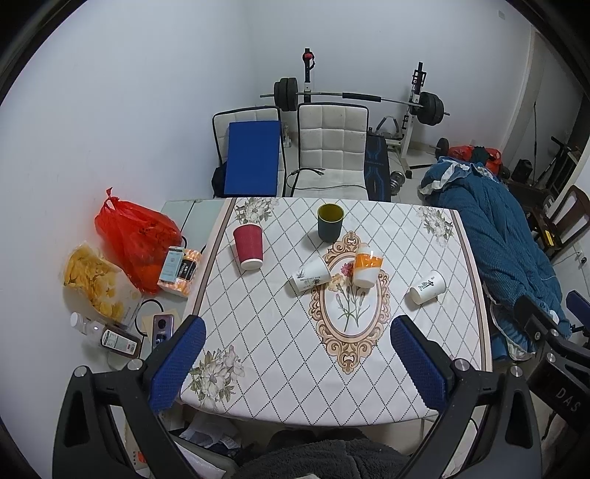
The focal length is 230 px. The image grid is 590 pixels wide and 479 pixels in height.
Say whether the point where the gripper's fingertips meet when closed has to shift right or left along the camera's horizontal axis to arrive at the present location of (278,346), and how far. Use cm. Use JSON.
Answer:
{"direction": "left", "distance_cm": 4.5}

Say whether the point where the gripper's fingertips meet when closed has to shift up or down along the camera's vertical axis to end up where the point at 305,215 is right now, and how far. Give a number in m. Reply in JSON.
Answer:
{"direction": "up", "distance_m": 0.150}

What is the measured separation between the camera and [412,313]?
1.758 ft

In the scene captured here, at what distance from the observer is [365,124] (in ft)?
3.565

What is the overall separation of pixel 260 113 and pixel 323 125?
0.361 m

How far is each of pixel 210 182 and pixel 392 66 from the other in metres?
1.935

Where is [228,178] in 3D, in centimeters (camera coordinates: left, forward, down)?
(37.8, 116.3, -39.7)

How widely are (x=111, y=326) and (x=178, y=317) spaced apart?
8.16 inches

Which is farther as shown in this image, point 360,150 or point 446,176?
point 446,176

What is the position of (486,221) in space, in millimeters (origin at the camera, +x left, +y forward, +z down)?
(-1297, 1125, -199)

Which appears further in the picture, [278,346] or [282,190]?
[282,190]

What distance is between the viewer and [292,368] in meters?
0.485

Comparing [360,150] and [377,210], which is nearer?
[377,210]

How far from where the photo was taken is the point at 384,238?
2.214 ft

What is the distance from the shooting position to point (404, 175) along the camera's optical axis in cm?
191.7

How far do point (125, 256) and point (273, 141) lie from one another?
0.931 m

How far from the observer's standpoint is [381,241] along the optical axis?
2.192ft

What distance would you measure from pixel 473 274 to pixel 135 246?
1.055 metres

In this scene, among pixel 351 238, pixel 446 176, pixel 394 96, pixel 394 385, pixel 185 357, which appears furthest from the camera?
pixel 394 96

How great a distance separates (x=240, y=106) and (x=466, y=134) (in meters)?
2.484

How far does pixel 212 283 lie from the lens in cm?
62.2

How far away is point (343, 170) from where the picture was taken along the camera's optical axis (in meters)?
1.321

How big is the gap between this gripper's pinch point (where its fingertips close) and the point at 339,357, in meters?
0.437

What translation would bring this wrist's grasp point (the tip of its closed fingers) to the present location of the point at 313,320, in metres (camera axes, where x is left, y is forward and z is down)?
(-0.043, 0.420, 0.142)

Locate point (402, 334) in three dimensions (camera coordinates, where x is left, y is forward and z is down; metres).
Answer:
(-0.055, 0.102, 0.043)

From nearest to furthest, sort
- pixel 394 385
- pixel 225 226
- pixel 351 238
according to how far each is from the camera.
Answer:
pixel 394 385, pixel 351 238, pixel 225 226

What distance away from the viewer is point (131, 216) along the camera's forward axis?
1.672 feet
